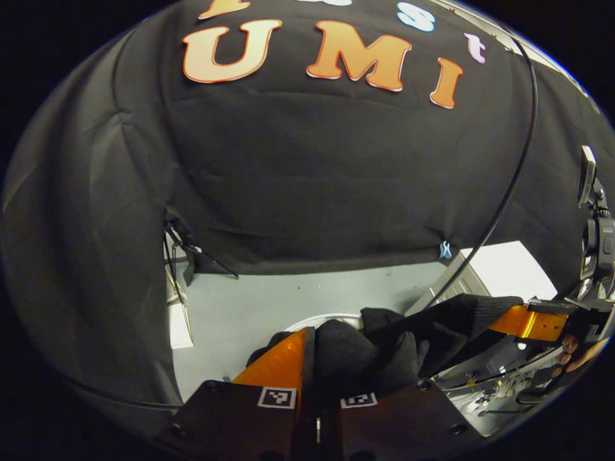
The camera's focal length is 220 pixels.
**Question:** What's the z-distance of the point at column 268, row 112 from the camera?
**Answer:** The depth is 22.2 in.

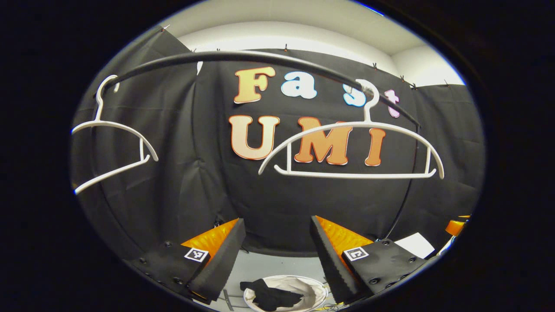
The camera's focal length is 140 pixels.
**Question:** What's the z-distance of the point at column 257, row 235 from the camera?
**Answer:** The depth is 38.5 in.

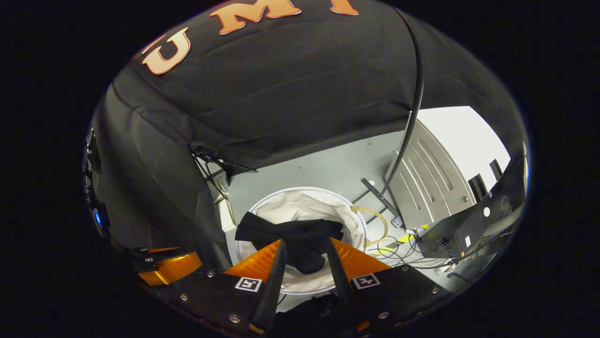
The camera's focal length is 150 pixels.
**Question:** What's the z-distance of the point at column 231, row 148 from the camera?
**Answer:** The depth is 38.0 in.

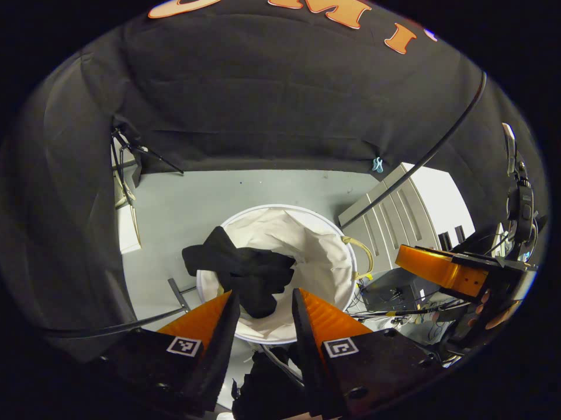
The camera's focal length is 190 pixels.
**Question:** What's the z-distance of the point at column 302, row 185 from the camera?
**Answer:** The depth is 42.7 in.

